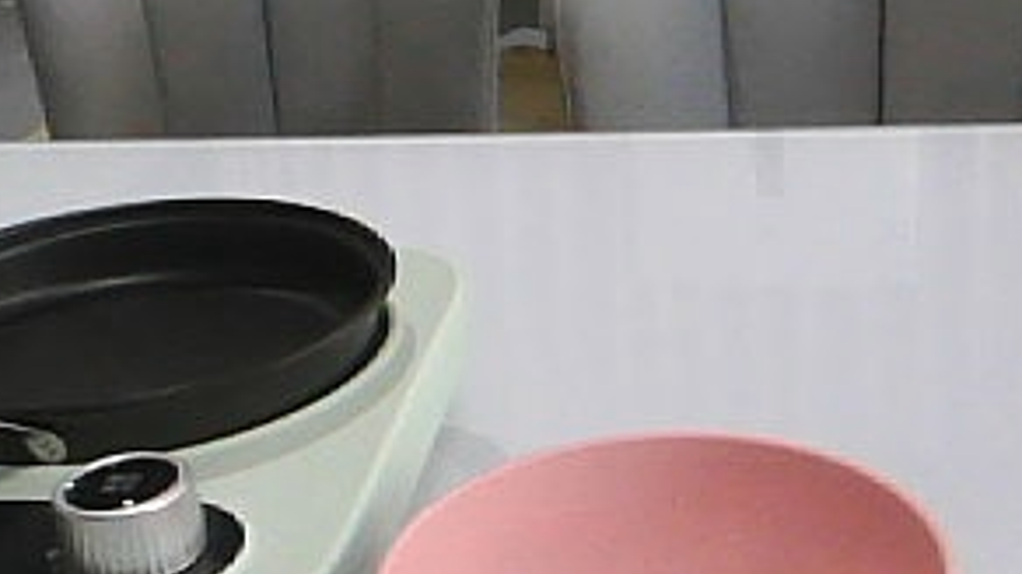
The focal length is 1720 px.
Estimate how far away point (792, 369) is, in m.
0.635
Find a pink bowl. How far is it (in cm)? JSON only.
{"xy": [582, 551], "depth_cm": 44.4}
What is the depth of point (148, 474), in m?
0.408
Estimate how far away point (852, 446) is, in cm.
57.6
